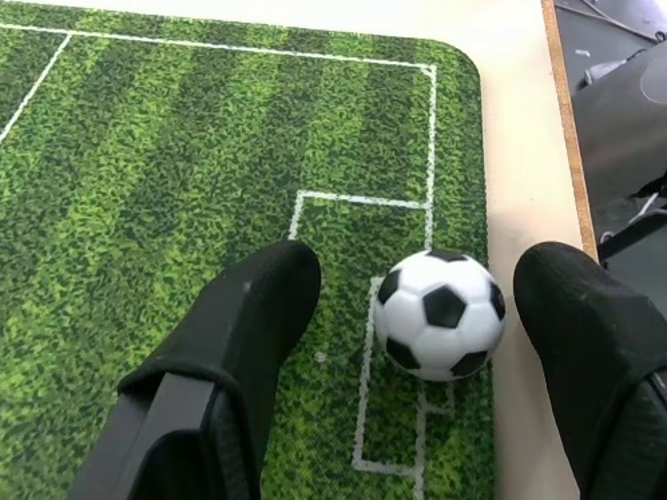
Of pixel (360, 321) and pixel (394, 16), which lies nearer to the camera? Answer: pixel (360, 321)
Of the two, pixel (546, 423) and pixel (344, 262), which one is farther back? Answer: pixel (344, 262)
Report the depth value at the ball near (441, 313). (Unit: inches) Answer: 3.7
Calculate the distance from pixel (546, 423) to pixel (519, 404). (Unit: inches) Answer: 0.2
Distance of pixel (519, 404) from the lens? (Unit: inches) Answer: 3.7
What's the camera depth reading for pixel (26, 314)? (Unit: inches) Answer: 4.4
